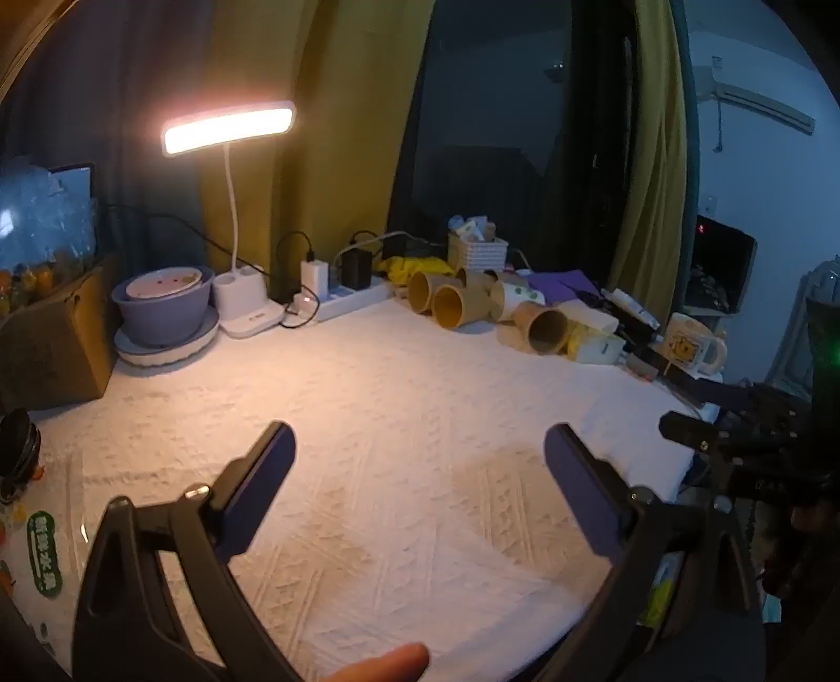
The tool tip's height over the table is 5.0 inches.
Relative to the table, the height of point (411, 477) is 0.0 inches.
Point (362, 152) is 10.5 inches above the table.
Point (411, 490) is 0.0 inches above the table.
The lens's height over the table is 8.6 inches.
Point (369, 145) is 11.0 inches above the table.
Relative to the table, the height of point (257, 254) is 3.9 inches.
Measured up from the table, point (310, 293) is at 1.3 inches.
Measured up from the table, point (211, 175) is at 9.2 inches.
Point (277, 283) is 1.7 inches above the table.
